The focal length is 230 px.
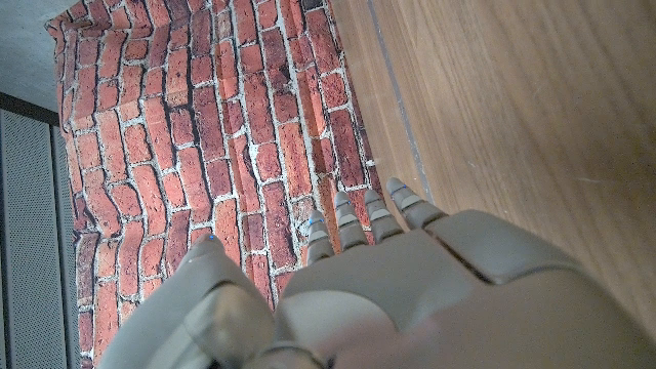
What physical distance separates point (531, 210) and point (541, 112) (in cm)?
5.5

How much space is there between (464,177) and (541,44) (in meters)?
0.108

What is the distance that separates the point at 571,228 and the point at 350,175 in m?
0.457

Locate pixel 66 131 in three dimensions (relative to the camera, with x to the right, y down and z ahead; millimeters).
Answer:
(-716, -151, 636)

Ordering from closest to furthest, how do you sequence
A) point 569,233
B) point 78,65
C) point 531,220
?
1. point 569,233
2. point 531,220
3. point 78,65

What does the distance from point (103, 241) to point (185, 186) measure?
0.909 ft

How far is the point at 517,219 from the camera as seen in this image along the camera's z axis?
6.05 inches

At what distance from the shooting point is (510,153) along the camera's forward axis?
0.145 m

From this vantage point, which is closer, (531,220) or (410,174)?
(531,220)

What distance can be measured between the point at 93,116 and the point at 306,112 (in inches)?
23.02

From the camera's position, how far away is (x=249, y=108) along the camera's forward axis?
603 mm

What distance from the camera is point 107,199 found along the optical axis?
24.27 inches

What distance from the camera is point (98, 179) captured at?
61.5cm

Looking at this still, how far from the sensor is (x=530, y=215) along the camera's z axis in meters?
0.142

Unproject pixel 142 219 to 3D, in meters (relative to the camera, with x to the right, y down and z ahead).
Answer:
(-0.494, 0.074, 0.625)

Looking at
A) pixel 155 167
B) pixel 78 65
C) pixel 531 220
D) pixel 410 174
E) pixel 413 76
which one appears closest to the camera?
pixel 531 220

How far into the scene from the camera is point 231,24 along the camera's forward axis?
26.80 inches

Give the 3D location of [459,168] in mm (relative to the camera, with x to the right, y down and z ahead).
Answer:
(123, -18, 206)

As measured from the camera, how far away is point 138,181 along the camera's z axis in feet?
2.015

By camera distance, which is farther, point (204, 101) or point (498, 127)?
point (204, 101)

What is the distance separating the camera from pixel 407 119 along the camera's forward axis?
0.976 ft

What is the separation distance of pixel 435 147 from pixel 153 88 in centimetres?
72.9

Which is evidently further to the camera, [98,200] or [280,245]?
[98,200]
